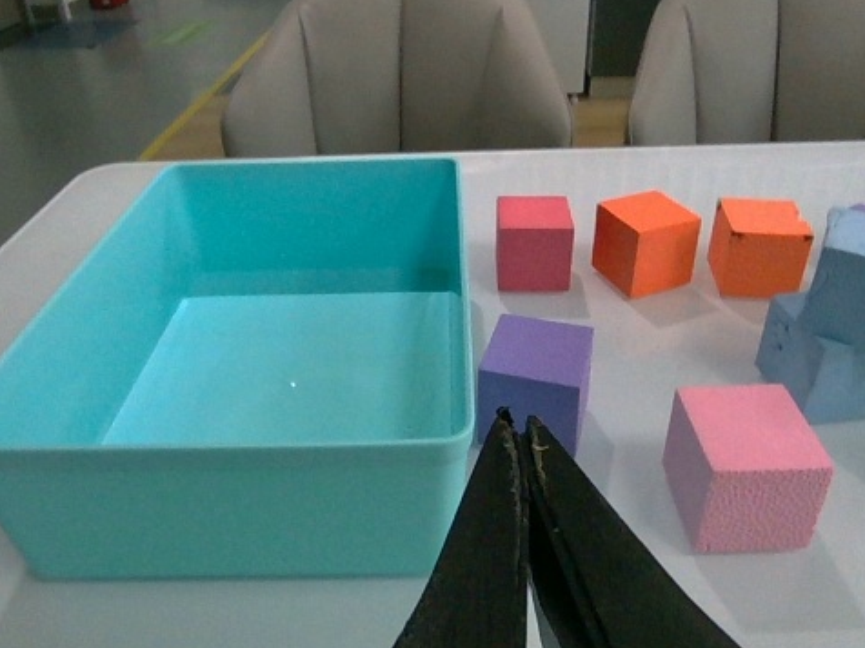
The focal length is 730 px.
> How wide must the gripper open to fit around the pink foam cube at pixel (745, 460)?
~8.7 centimeters
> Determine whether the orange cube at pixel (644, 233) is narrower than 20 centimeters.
Yep
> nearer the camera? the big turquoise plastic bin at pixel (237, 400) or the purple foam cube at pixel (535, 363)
The purple foam cube
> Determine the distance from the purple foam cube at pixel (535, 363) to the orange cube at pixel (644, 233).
~18.8 centimeters
